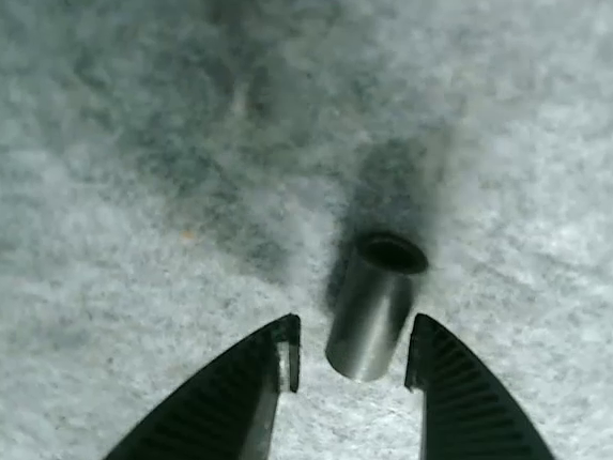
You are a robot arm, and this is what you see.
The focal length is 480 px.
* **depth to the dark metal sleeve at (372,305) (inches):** 4.1
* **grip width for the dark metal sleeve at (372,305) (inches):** 0.6
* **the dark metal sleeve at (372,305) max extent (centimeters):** 3.6
